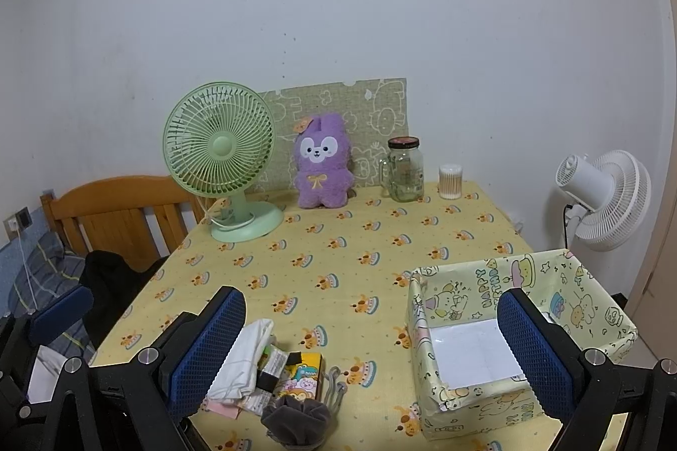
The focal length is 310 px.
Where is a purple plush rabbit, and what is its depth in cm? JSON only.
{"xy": [324, 179], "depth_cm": 68.7}
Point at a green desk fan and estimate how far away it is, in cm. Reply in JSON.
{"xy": [218, 140], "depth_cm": 47.1}
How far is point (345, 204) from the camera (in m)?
0.717
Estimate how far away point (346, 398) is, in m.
0.272
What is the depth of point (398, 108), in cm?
73.9
